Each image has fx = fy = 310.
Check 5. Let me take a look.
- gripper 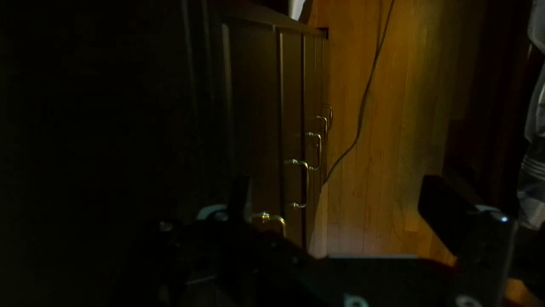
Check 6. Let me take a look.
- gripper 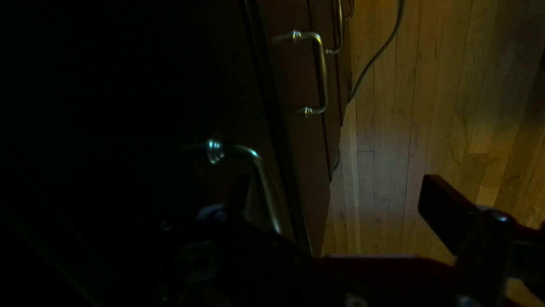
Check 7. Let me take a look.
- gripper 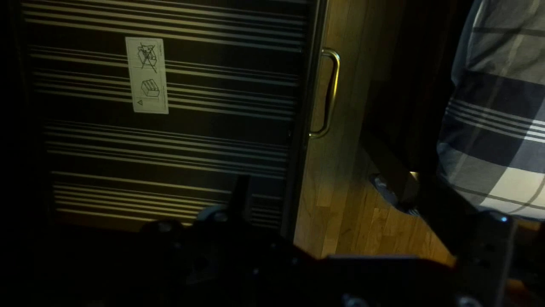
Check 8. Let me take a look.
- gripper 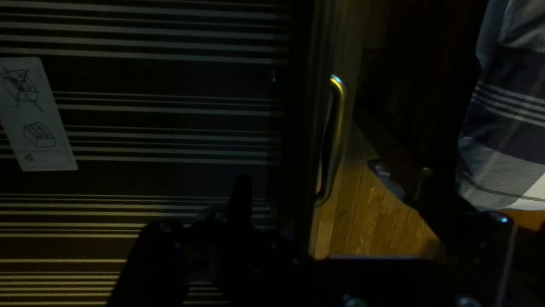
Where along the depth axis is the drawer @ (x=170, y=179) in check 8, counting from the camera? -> approx. 0.28 m
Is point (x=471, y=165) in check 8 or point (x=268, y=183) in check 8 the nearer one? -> point (x=268, y=183) in check 8
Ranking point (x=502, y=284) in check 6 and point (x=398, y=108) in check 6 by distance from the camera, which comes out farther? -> point (x=398, y=108) in check 6
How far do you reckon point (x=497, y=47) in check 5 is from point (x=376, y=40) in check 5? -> approx. 0.44 m
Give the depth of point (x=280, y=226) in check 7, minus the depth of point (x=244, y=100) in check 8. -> 0.22 m
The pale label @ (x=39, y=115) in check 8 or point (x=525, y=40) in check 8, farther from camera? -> point (x=525, y=40) in check 8
